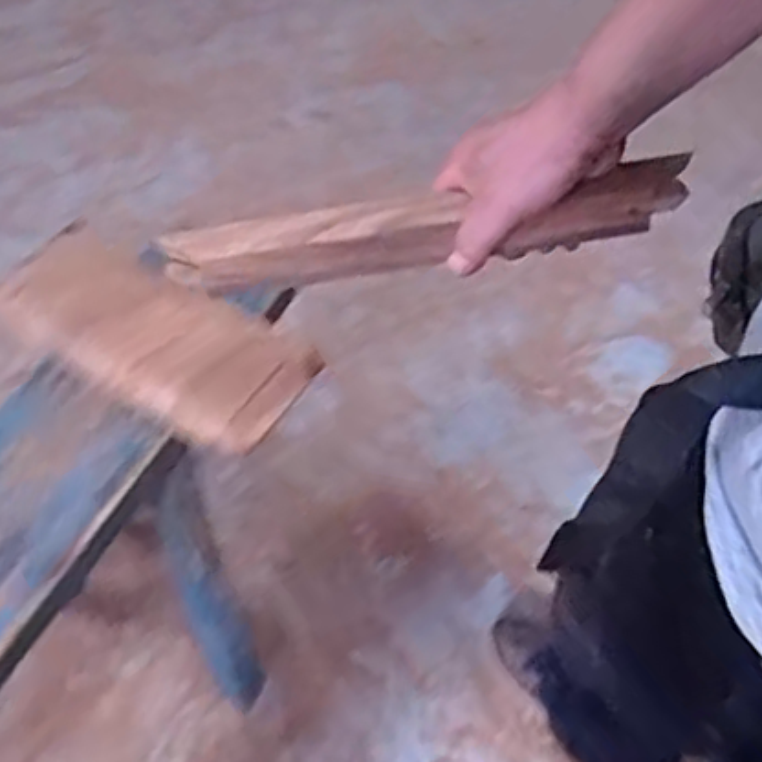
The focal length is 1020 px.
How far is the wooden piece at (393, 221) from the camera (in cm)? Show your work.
Edge pixels: (166, 272), (689, 191)
Actual size ≈ 32.8 cm
Size in pixels = √((689 - 166)² + (272 - 191)²) = 529 px
Depth = focal length · actual size / size in pixels = 1020 · 32.8 / 529 = 63.2 cm
